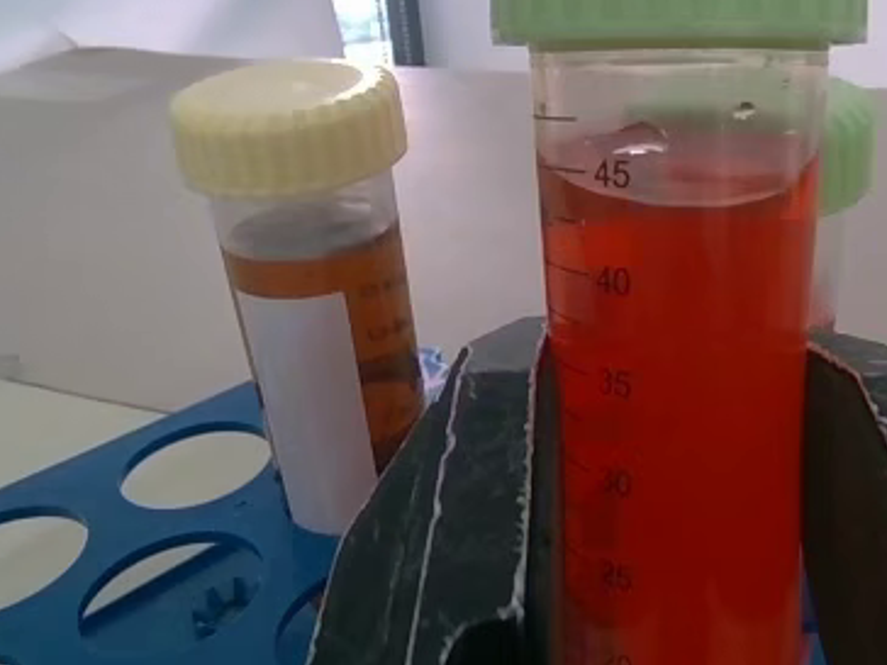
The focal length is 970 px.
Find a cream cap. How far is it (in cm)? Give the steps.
Pixel: (276, 130)
Endpoints: (177, 146), (400, 109)
Apparent size = √((400 - 177)² + (146 - 109)²) = 226 px
Actual size ≈ 3.4 cm
Depth = focal length × actual size / apparent size = 970 × 3.4 / 226 = 14.6 cm
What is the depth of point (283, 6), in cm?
94.8
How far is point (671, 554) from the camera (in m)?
0.09
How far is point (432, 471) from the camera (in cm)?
6.8
